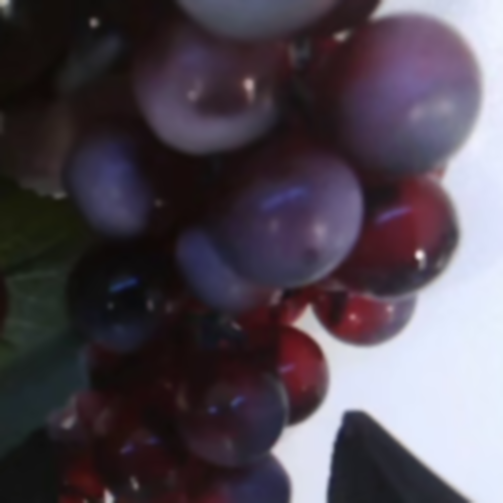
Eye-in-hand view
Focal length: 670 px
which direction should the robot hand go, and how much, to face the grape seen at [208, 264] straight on 0.1in to the right, then 1.4in up
